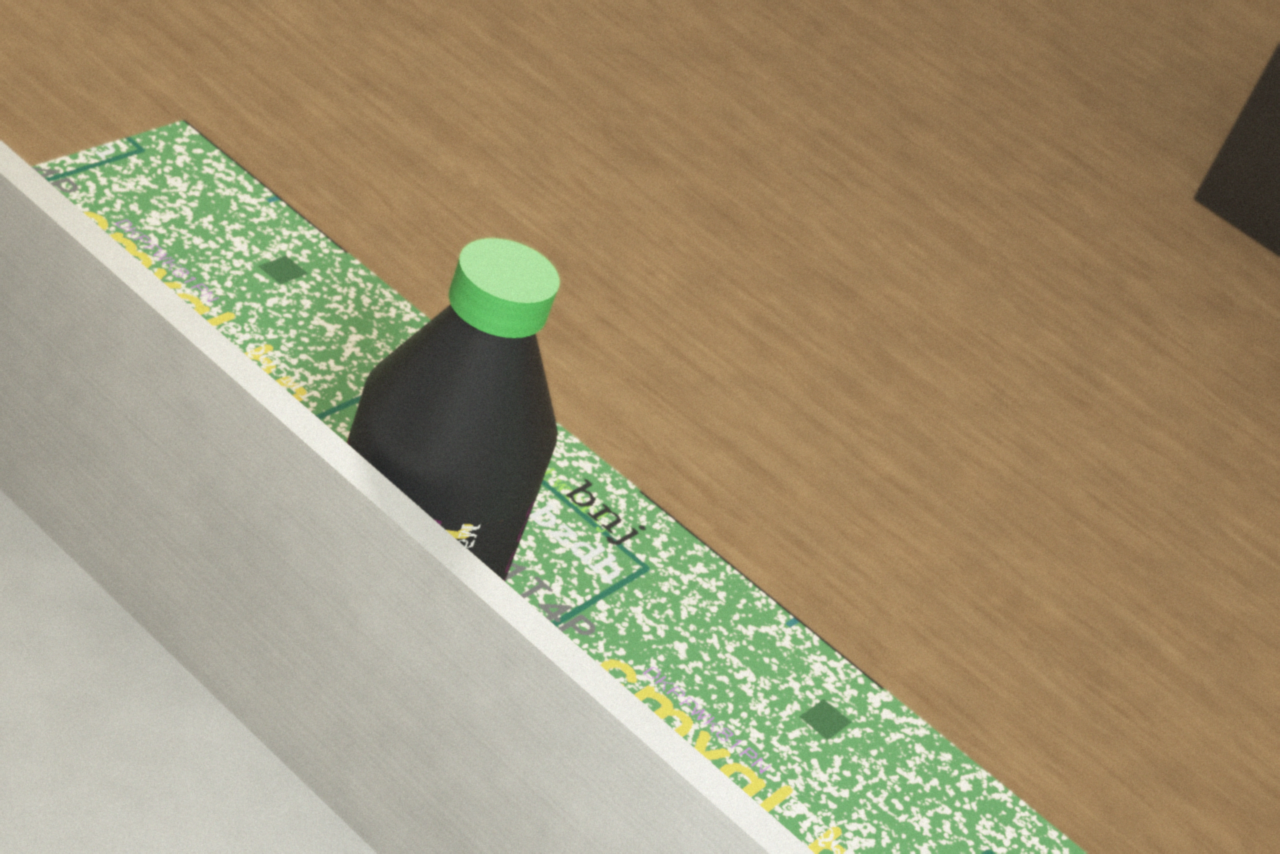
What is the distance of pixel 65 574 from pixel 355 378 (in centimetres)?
16.8

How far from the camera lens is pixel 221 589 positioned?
28.89 inches

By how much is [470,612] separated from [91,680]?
0.510ft

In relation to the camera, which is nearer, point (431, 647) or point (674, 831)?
point (674, 831)

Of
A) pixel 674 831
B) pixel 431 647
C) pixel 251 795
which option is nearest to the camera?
pixel 674 831

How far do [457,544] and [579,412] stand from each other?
1693mm

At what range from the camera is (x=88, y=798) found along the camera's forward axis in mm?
708

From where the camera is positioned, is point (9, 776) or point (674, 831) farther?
point (9, 776)

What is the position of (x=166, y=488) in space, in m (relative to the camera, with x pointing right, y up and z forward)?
(-0.150, -0.019, 0.735)

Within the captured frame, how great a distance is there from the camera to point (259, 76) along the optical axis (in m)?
2.655

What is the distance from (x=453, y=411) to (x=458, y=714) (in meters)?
0.089

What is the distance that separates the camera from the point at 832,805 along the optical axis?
0.809 metres

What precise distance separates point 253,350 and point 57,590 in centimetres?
16.2

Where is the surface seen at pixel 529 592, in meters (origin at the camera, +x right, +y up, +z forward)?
(-0.040, -0.060, 0.844)

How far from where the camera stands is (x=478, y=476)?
68.4 centimetres

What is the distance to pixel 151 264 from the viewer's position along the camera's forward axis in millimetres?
922

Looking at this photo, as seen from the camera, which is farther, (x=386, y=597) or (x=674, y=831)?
(x=386, y=597)

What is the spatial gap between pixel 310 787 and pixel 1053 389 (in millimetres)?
2021

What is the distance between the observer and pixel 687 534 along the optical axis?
0.897m

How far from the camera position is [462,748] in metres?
0.683

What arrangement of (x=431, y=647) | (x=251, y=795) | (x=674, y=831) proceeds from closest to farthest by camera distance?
(x=674, y=831) < (x=431, y=647) < (x=251, y=795)

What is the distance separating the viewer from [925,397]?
2574mm

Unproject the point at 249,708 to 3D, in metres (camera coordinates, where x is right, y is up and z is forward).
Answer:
(-0.125, -0.090, 0.745)
